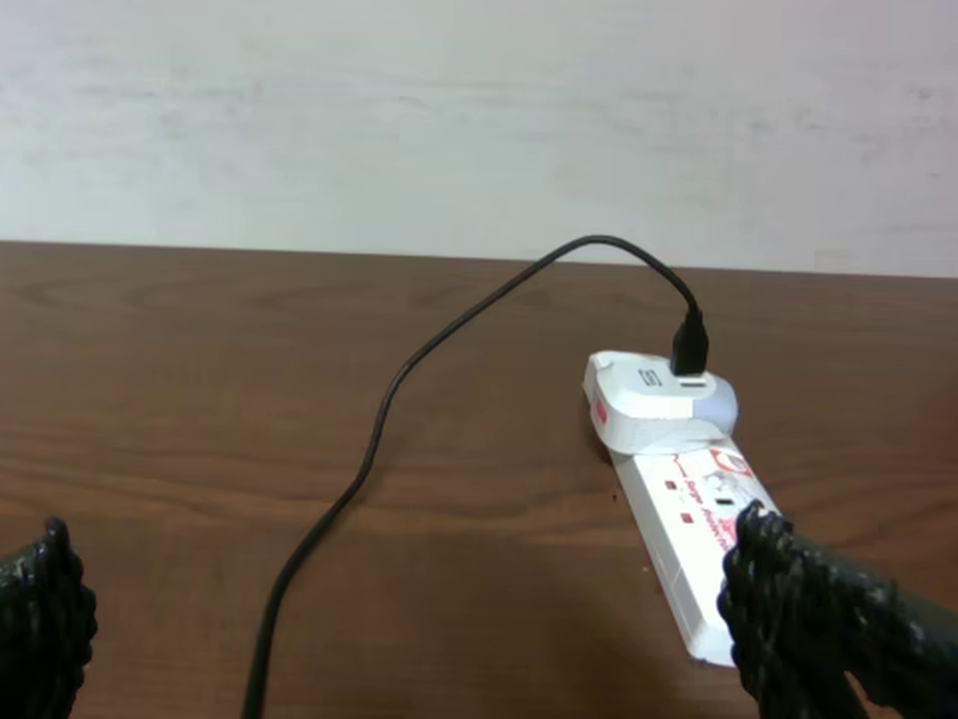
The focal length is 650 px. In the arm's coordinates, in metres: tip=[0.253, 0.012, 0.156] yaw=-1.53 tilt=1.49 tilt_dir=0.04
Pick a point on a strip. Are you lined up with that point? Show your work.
Strip: pixel (683, 498)
Going straight down, the gripper lands: below the picture
Offset right in the picture ~ 0.138 m
Offset up in the picture ~ 0.168 m
Picture right, in the arm's axes = (cos(yaw), sin(yaw)) = (cos(-1.53), sin(-1.53)) = (0.041, -0.999)
Picture up, in the arm's axes = (-sin(yaw), cos(yaw)) = (0.999, 0.041)
Move = offset right * picture right + offset up * picture up = 0.138 * (0.041, -0.999) + 0.168 * (0.999, 0.041) = (0.173, -0.131) m
Target = tip + move = (0.253, 0.012) + (0.173, -0.131) = (0.426, -0.119) m
Distance to move = sqrt(0.173**2 + (-0.131)**2) = 0.217 m
Lined up (within 0.02 m)? 0.217 >= 0.02, so no
